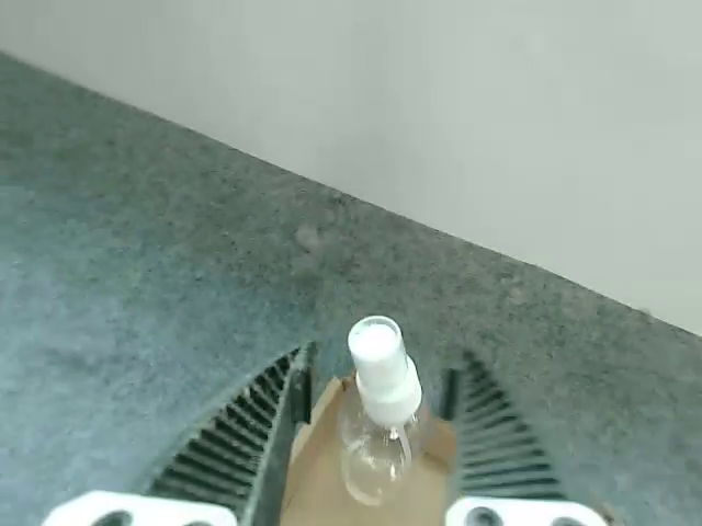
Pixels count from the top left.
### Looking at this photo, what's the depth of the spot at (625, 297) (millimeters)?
334

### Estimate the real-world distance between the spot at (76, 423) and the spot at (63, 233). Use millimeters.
140

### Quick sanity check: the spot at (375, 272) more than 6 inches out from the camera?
Yes

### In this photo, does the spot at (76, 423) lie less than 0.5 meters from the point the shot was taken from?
Yes

